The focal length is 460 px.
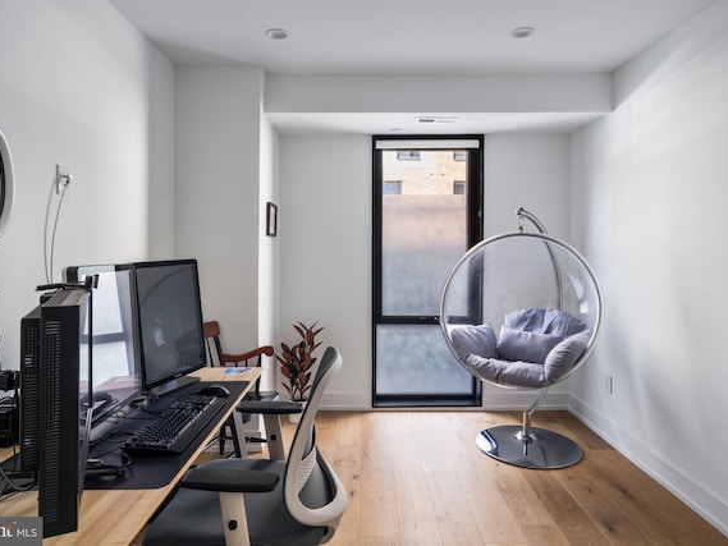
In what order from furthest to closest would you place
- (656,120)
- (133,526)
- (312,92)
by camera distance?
(312,92) → (656,120) → (133,526)

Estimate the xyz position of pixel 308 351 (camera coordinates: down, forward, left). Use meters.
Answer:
(0.59, 3.49, 0.42)

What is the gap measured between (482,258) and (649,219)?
98 centimetres

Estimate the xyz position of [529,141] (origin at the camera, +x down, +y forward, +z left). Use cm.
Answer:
(-106, 371, -133)

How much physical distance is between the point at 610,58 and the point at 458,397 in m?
2.68

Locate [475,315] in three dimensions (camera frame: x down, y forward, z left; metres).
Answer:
(0.30, 3.32, -0.80)

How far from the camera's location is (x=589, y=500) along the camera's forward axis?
94.2 inches

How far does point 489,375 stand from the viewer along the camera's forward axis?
2898 mm

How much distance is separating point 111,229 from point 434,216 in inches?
93.9

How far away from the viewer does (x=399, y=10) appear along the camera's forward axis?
2.30m

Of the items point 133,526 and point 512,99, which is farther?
point 512,99

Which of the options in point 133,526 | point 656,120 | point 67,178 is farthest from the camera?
point 656,120

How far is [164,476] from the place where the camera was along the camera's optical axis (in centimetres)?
121

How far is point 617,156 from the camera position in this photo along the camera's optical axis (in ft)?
10.0

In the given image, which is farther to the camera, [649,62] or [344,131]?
[344,131]

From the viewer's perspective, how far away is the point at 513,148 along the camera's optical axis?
3.71 metres

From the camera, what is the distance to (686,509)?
7.60ft

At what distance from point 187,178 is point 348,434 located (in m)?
2.05

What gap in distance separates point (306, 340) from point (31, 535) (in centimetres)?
261

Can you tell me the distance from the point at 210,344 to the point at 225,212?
2.85ft

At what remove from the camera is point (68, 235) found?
6.34 ft

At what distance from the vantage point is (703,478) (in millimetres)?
2274

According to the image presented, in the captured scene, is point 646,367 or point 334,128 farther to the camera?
point 334,128
